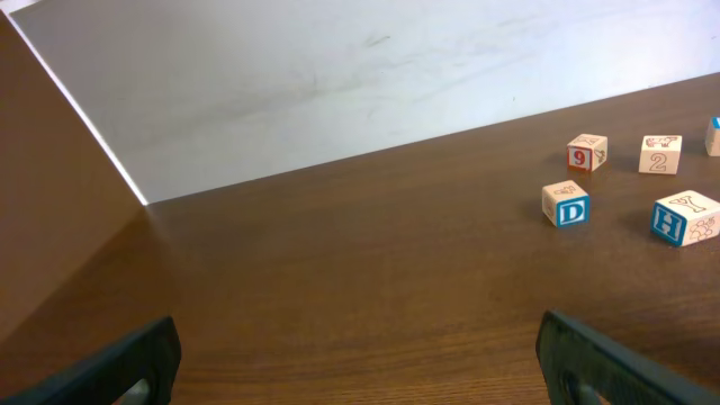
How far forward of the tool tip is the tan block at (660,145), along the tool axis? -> 11.1 in
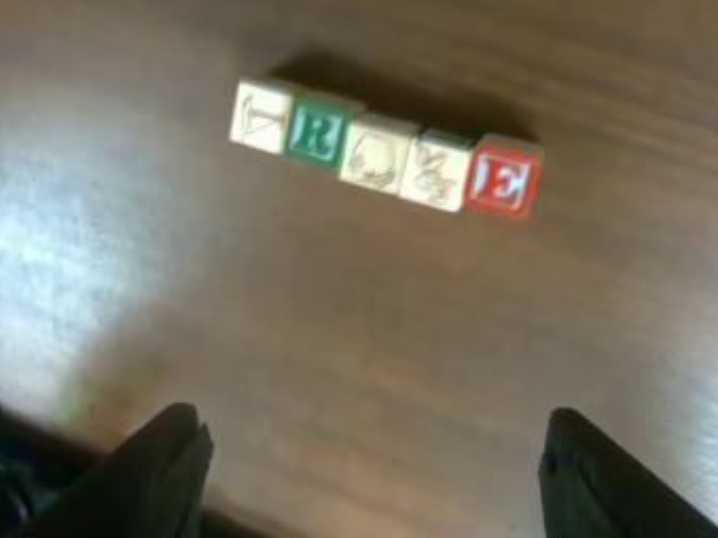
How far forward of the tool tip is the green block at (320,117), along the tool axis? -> 9.6 in
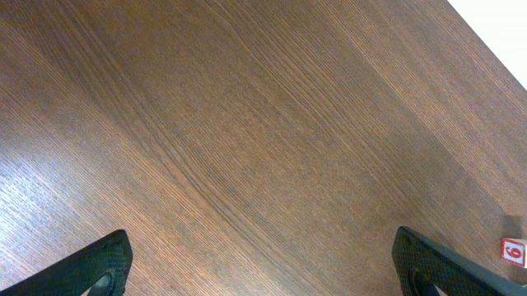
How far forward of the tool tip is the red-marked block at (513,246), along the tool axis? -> 7.3 in
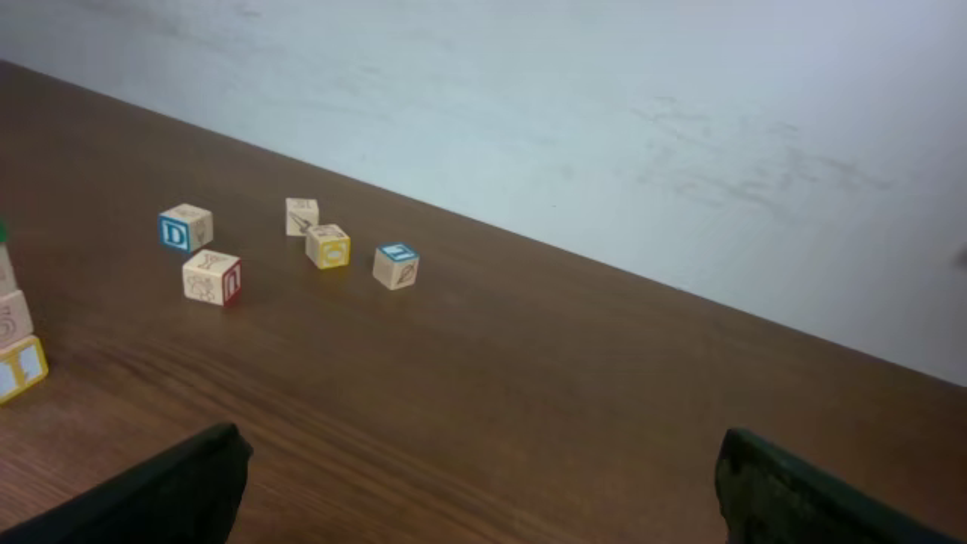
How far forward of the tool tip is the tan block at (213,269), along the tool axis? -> 10.5 in
